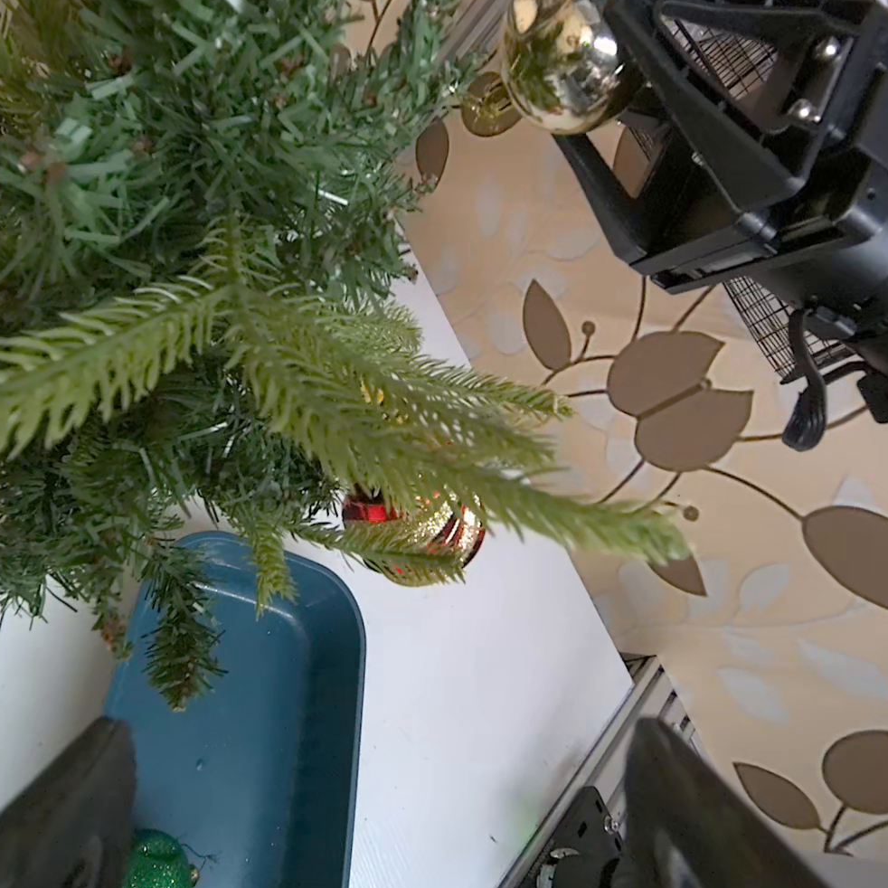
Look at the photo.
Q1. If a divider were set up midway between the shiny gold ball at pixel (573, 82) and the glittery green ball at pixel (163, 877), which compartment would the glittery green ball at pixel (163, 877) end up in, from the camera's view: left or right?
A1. left

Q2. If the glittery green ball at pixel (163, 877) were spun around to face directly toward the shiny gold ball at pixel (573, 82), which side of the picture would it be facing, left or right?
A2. right

